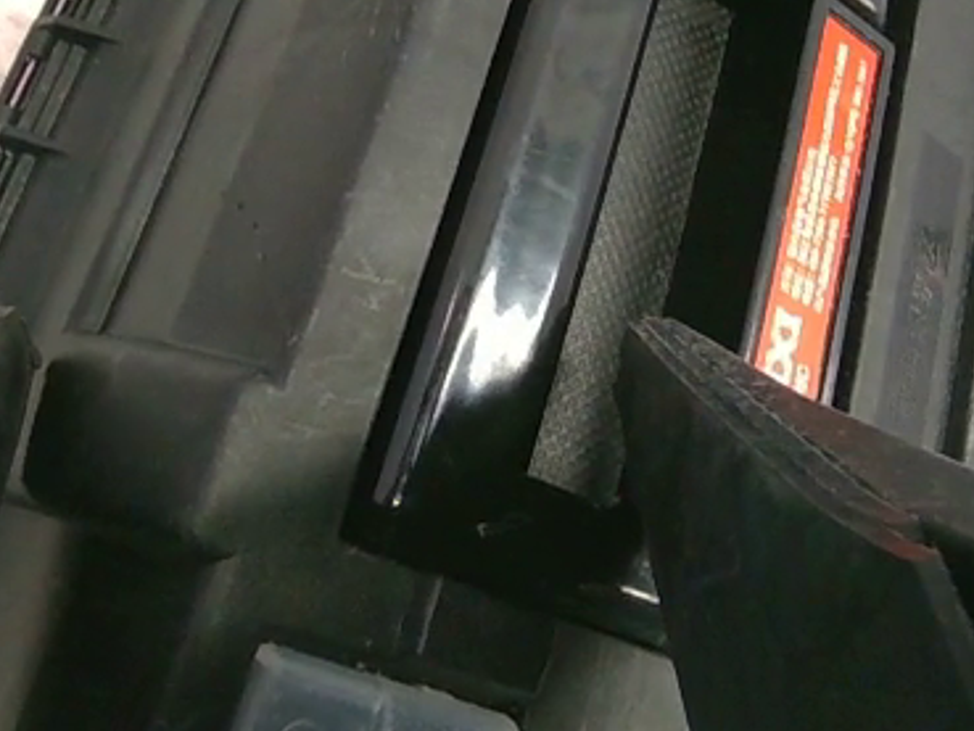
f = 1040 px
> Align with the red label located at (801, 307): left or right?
right
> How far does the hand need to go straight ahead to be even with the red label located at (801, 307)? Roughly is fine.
roughly 1 centimeter
